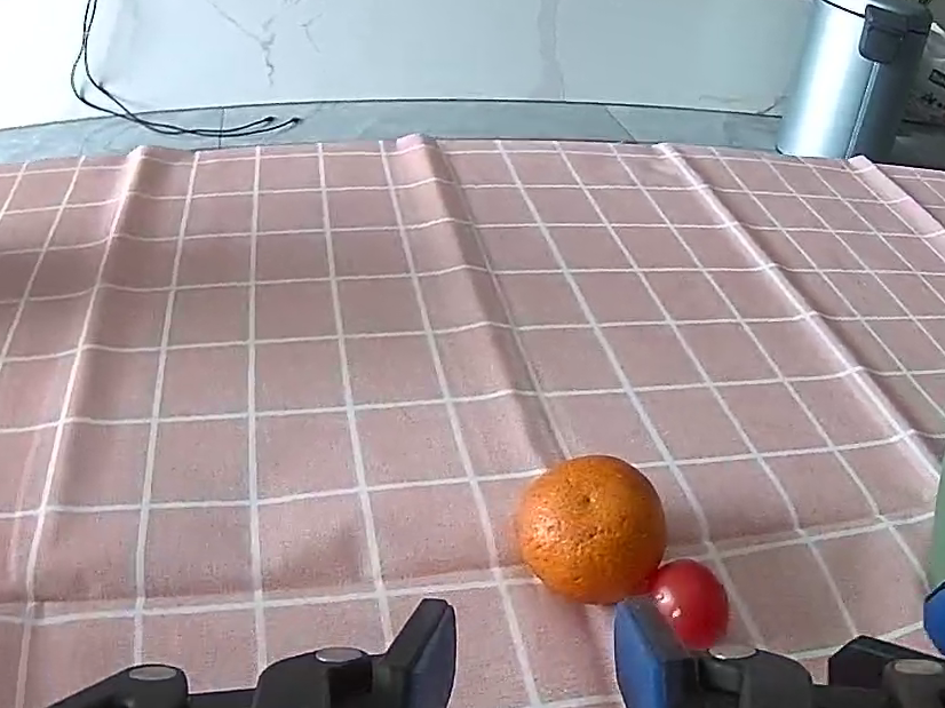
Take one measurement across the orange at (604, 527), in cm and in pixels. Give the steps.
True size ≈ 4.4 cm
Opposite edges: (522, 552), (661, 510)
Size in the image = √((661 - 522)² + (552 - 510)²) = 145 px
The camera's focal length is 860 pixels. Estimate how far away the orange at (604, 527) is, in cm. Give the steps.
Distance from the camera = focal length × true size / size in the image = 860 × 4.4 / 145 = 26.1 cm
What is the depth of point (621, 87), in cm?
172.5
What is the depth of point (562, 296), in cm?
40.2
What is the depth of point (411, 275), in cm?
40.0
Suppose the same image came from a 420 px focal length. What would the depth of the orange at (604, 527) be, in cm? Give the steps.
Distance from the camera = focal length × true size / size in the image = 420 × 4.4 / 145 = 12.7 cm
